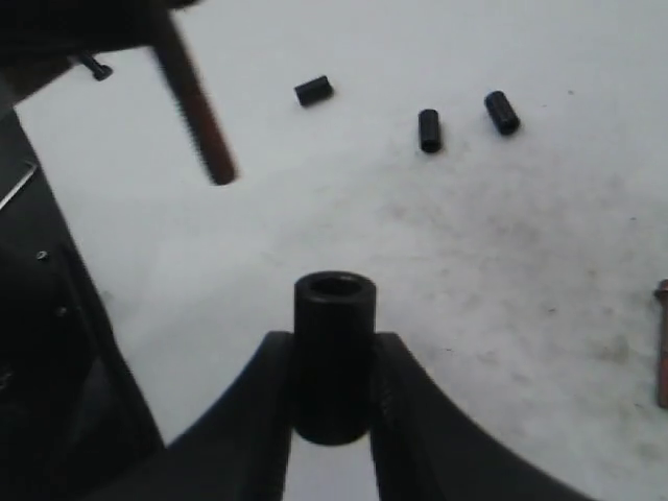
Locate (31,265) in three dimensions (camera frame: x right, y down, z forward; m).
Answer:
(-0.259, 0.032, 0.440)

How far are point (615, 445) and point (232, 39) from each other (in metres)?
0.518

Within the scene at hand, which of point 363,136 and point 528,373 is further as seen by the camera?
point 363,136

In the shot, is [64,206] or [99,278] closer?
[99,278]

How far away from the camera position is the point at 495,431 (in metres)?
0.297

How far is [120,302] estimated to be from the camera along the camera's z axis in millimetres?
421

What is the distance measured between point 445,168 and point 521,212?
70 millimetres

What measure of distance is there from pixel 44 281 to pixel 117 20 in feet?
1.219

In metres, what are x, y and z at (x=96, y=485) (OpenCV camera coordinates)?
(-0.153, 0.165, 0.331)

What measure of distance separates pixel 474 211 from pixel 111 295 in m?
0.300

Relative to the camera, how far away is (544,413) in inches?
11.62

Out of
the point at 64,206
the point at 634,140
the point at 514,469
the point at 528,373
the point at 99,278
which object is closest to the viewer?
the point at 514,469

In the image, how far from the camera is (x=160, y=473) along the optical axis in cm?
6.4

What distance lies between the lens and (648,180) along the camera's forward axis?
14.09 inches

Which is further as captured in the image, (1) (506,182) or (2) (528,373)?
(1) (506,182)

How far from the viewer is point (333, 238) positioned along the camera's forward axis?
0.399 meters

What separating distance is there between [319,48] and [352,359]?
18.56 inches

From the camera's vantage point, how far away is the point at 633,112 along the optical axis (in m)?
0.391

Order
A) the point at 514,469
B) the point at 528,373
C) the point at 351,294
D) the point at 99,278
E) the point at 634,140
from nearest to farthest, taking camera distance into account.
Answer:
the point at 514,469
the point at 351,294
the point at 528,373
the point at 634,140
the point at 99,278

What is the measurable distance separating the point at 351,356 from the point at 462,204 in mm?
297

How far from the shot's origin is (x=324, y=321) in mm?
106

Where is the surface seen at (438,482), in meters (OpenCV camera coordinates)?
(0.013, 0.031, 0.063)

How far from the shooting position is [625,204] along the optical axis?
1.157 ft
